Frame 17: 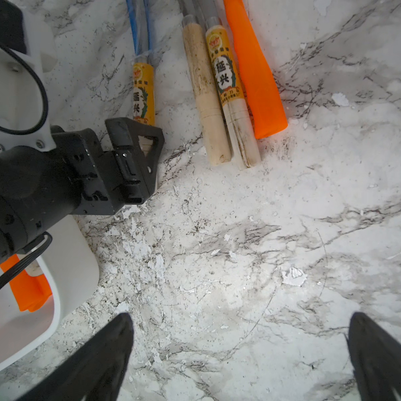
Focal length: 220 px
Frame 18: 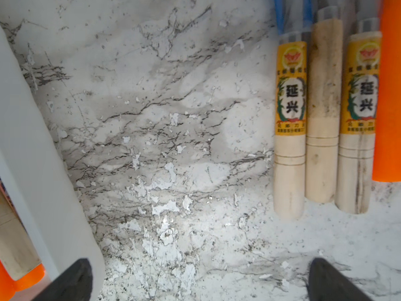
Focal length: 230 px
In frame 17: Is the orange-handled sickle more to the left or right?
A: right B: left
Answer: A
